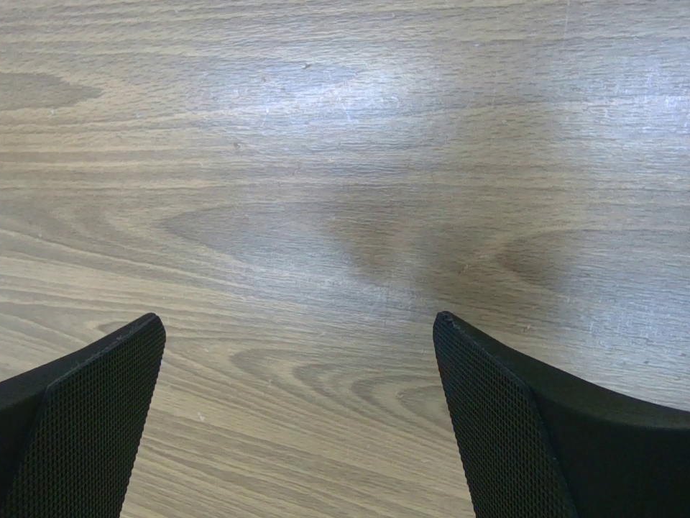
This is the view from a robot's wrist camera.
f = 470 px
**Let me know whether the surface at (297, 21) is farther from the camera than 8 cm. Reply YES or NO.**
YES

